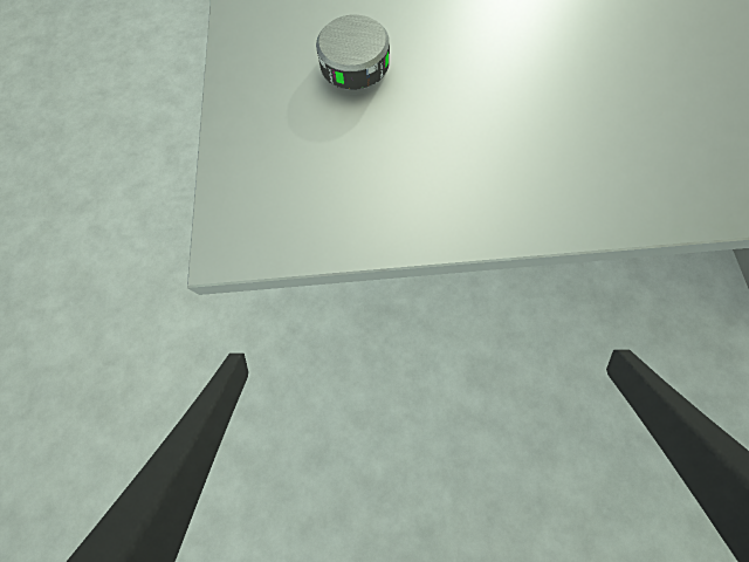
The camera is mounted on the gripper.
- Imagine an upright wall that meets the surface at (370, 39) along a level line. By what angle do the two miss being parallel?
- 90°
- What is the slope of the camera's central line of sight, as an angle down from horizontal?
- 72°
